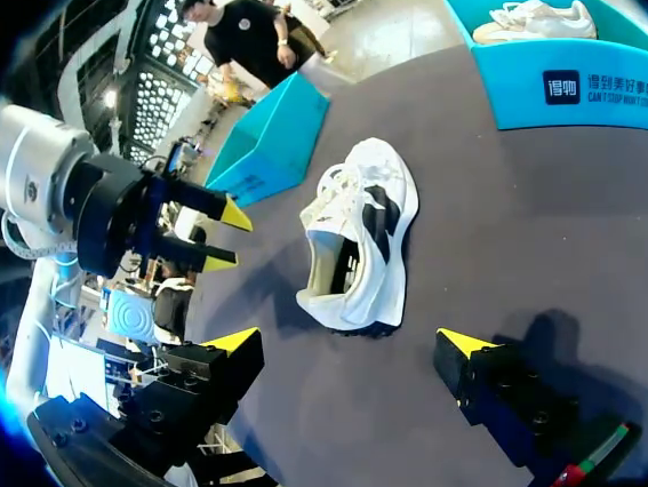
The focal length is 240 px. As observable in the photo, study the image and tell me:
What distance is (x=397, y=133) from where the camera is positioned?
1.270 ft

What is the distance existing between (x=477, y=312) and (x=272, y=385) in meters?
0.367

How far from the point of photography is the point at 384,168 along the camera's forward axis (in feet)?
0.988

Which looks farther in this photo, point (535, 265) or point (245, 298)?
point (245, 298)

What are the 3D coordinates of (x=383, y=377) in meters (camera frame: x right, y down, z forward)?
(0.070, 0.167, 0.258)

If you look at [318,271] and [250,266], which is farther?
[250,266]

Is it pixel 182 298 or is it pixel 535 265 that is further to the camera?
pixel 182 298

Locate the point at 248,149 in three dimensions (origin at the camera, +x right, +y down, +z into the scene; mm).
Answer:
(-288, -349, 819)

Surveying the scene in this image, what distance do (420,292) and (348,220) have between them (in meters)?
0.125

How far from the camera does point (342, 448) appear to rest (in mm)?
249

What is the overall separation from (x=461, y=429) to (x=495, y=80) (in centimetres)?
52.7

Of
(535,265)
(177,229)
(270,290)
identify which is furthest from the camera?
(177,229)

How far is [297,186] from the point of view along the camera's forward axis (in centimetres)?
54.1

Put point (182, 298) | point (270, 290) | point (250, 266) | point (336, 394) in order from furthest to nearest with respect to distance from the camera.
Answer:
point (182, 298)
point (250, 266)
point (270, 290)
point (336, 394)

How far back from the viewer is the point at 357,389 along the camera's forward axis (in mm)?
275

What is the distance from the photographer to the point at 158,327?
1.341m

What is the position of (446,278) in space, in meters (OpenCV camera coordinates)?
(0.141, 0.041, 0.250)

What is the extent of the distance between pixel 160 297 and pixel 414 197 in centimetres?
172.9

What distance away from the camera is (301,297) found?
0.241m

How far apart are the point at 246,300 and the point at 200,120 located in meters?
7.348

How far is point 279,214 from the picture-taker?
0.555 m

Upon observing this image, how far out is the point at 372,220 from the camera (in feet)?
0.869

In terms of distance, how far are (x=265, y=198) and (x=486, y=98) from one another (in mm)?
566
